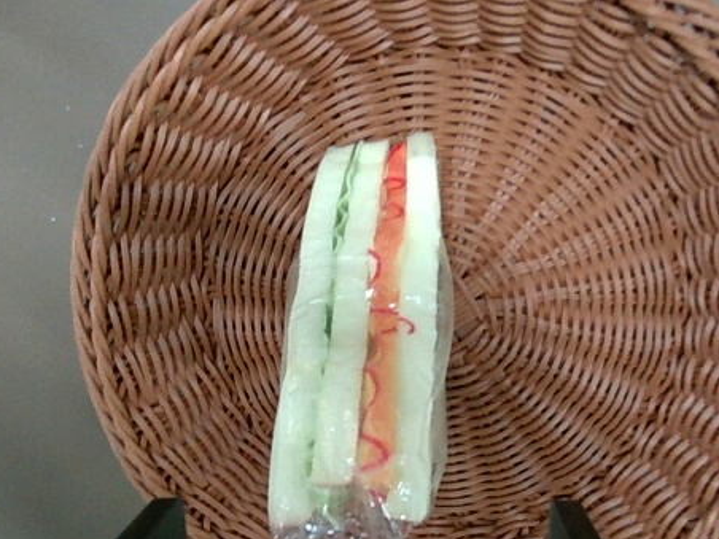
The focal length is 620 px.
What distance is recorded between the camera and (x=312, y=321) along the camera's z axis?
20.1 centimetres

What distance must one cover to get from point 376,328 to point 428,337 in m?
0.017

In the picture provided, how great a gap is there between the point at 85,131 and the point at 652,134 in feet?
0.832

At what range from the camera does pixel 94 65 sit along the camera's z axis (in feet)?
0.982

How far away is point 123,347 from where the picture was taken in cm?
27.0

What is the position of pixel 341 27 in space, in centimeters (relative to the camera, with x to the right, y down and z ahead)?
(-0.6, -9.4, 24.9)

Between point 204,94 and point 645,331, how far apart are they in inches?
8.22

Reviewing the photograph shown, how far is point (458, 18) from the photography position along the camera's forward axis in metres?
0.246

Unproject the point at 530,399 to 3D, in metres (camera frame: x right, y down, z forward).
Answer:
(0.078, 0.060, 0.272)

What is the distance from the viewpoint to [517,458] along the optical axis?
279 millimetres

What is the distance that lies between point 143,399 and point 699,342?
0.793 ft

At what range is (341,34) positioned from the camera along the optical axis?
0.253 m

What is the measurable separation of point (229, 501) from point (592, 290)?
18.8cm

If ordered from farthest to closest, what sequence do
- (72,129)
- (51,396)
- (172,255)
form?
(51,396) → (72,129) → (172,255)

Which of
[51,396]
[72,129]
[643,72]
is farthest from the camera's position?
[51,396]

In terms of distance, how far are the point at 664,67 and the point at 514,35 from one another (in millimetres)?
60

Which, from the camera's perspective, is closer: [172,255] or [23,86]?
[172,255]

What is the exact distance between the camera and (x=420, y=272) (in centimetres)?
20.6

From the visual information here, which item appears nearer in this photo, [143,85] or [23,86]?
[143,85]

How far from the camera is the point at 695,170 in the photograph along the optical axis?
23.5 centimetres

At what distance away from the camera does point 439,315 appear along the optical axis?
204mm

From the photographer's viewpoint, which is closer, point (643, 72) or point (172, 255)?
point (643, 72)

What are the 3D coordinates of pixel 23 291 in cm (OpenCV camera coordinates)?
(-16.7, 1.2, 32.3)
